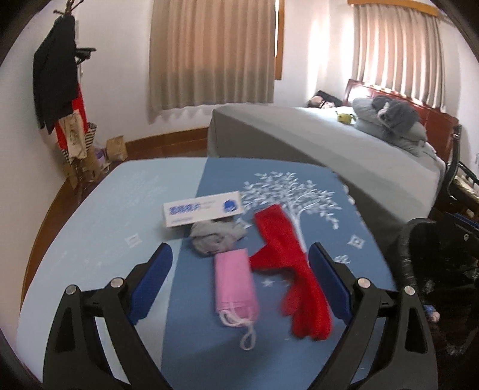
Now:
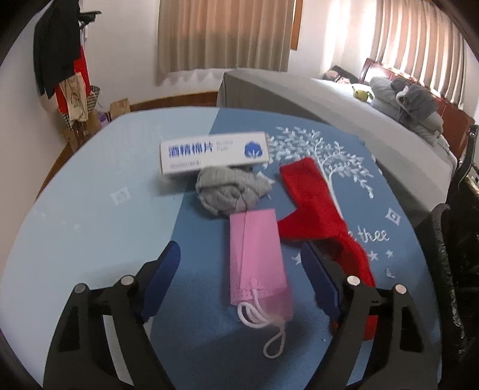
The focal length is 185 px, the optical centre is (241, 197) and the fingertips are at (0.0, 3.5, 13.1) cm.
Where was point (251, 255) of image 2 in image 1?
[229, 281]
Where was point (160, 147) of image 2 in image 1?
[163, 207]
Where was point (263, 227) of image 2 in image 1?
[238, 261]
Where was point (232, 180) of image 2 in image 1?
[215, 231]
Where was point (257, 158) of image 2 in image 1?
[233, 212]
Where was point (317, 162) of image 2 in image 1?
[286, 205]
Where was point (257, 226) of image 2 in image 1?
[233, 261]
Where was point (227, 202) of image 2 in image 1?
[212, 246]
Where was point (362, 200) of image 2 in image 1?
[327, 231]
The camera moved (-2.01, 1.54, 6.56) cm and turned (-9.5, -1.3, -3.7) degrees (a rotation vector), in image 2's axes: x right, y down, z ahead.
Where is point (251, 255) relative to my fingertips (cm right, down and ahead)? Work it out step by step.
Same point in image 1: (229, 281)
Lens distortion: too large to triangulate
Depth by eye ~ 12.0 cm
Right of the camera = (x - centre x) * depth / focal length = (251 - 241) * 12.0 / 185 = 0.6 cm
Down from the camera = (y - centre y) * depth / focal length = (255 - 197) * 12.0 / 185 = 3.8 cm
Offset = (right, down, depth) - fingertips = (0.6, 3.8, 12.0) - (0.0, 3.5, 13.1) = (0.6, 0.3, -1.1) cm
Would the fingertips close on that exact spot? yes
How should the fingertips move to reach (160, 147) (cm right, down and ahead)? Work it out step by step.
Same point in image 1: (163, 207)
Lens distortion: too large to triangulate
Depth by eye ~ 14.9 cm
Right of the camera ~ -7.2 cm
Down from the camera ~ -4.4 cm
Offset = (right, down, depth) - fingertips = (-7.2, -4.4, 14.9) - (0.0, 3.5, 13.1) = (-7.2, -7.9, 1.8) cm
Would the fingertips close on that exact spot? no
